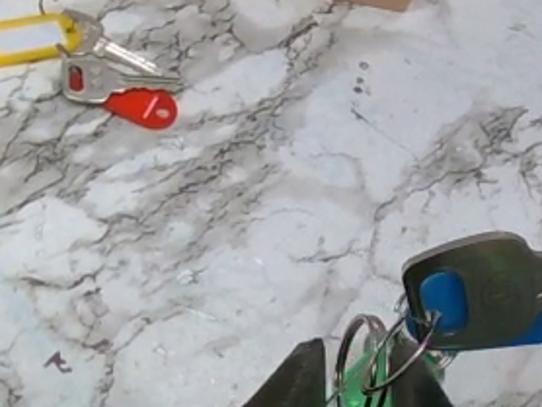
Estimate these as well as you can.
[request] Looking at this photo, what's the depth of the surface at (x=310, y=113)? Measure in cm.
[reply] 39.4
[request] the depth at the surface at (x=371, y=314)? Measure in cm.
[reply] 34.1
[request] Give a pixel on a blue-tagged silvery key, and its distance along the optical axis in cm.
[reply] (x=488, y=291), 11.2 cm
